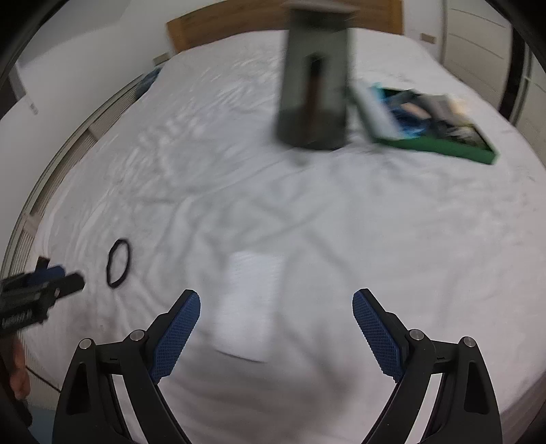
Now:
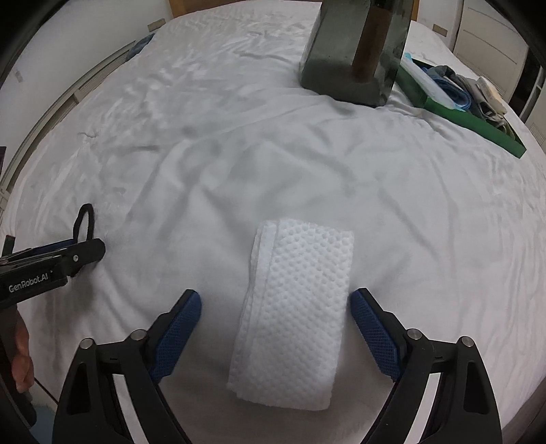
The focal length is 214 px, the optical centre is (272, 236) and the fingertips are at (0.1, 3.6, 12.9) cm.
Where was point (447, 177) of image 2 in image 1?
[379, 206]
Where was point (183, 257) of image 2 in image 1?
[190, 274]
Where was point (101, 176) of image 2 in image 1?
[132, 219]
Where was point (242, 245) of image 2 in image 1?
[223, 266]
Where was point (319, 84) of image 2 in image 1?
[289, 137]
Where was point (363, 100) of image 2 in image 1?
[324, 146]
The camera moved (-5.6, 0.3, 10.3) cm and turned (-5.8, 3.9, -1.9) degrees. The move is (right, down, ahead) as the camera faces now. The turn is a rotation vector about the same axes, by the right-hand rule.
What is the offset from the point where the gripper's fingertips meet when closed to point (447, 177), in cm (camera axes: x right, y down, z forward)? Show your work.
Same point in image 1: (379, 206)
Lens distortion: too large to triangulate
Depth by eye ~ 16.0 cm
Right of the camera ~ 18.2 cm
Down from the camera ~ -6.2 cm
From the fingertips = (right, down, depth) - fingertips = (18.2, -6.2, 16.0) - (0.1, 3.6, 12.9) = (18.1, -9.8, 3.1) cm
Would closing now pinch that exact spot? no
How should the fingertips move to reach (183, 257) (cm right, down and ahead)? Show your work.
Same point in image 1: (190, 274)
Lens distortion: too large to triangulate
Depth by eye ~ 14.3 cm
Right of the camera ~ -6.4 cm
Down from the camera ~ 1.5 cm
From the fingertips = (right, down, depth) - fingertips = (-6.4, 1.5, 14.3) - (0.1, 3.6, 12.9) = (-6.5, -2.1, 1.4) cm
Would closing now pinch that exact spot? no
